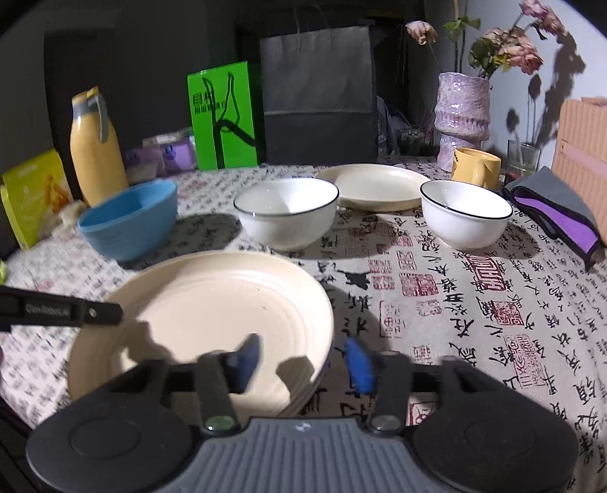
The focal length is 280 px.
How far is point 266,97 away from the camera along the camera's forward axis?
570 millimetres

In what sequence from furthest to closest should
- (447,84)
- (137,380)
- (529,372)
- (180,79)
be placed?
(180,79) > (447,84) > (529,372) > (137,380)

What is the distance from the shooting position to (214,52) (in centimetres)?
221.0

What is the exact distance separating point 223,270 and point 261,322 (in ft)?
0.223

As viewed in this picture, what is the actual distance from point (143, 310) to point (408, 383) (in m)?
0.221

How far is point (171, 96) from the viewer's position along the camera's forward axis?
2.350 meters

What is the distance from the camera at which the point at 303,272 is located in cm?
20.2

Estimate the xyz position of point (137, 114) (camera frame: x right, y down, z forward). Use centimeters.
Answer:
(-190.2, -181.9, 243.2)

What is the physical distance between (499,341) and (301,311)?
16.6cm

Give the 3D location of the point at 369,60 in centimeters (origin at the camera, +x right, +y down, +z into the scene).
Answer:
(13.4, -43.9, 44.8)

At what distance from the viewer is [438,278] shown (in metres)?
0.259

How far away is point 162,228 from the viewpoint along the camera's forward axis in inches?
12.60

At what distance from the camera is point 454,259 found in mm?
285

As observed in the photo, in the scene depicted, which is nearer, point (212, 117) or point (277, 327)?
point (277, 327)

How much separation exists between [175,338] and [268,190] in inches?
8.82

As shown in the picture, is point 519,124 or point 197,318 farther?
point 519,124

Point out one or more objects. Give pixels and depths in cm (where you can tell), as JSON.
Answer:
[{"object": "bigger white bowl", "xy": [286, 212]}, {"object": "yellow mug", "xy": [474, 169], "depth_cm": 39.2}, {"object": "tan case", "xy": [582, 152]}, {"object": "grey-purple cloth", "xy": [550, 212]}, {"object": "dark paper bag", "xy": [318, 94], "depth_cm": 53.1}, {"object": "blue bowl", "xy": [129, 222], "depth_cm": 27.4}]

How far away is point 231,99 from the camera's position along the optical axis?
0.579m
